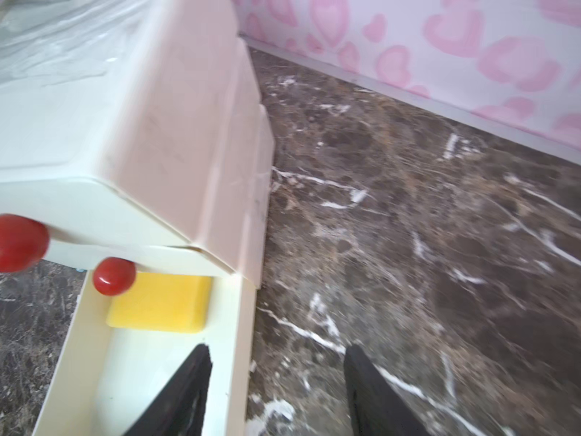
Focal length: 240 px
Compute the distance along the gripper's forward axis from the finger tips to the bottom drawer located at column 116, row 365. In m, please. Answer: 0.124m.
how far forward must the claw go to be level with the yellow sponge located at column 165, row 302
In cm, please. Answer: 14.2cm.
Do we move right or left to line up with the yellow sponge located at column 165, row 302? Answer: Left.
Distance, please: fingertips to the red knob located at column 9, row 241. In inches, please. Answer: 6.0in.
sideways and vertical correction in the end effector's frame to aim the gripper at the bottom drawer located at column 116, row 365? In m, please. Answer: Left by 0.191m, then down by 0.189m.
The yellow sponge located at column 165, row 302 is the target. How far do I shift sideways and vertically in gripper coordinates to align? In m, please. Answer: Left by 0.125m, then down by 0.112m.
